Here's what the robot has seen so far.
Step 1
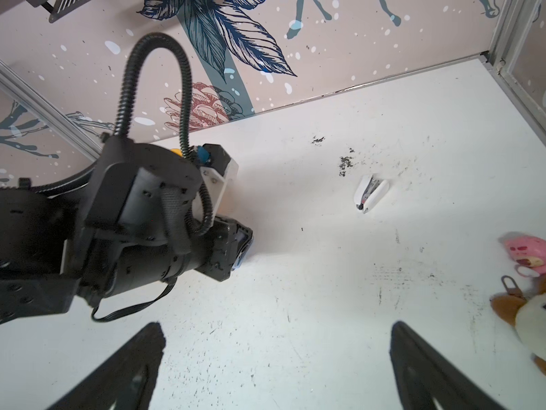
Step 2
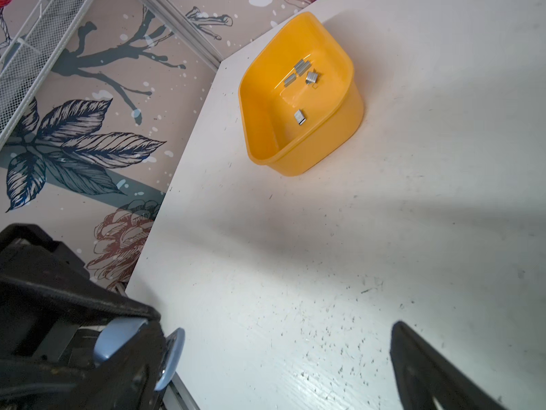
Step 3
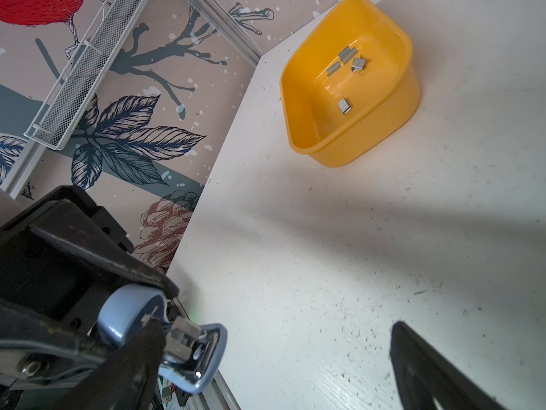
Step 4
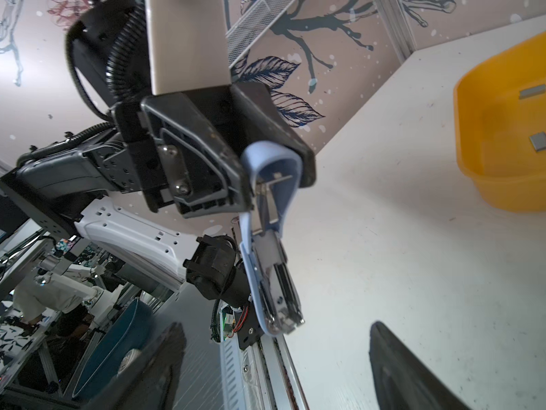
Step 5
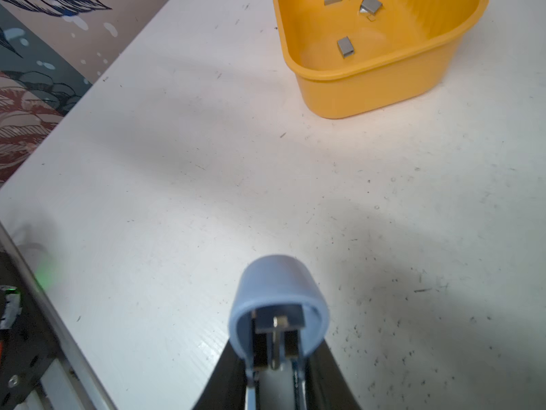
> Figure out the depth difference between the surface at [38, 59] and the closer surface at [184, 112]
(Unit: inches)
4.0 in.
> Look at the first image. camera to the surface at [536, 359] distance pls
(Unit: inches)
8.9 in.
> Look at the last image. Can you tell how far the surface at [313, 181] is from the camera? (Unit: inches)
8.9 in.
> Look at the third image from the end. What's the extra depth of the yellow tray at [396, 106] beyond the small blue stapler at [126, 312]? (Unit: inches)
5.7 in.
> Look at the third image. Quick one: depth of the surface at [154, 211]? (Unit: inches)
27.1 in.
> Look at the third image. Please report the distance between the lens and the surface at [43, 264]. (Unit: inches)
5.0 in.
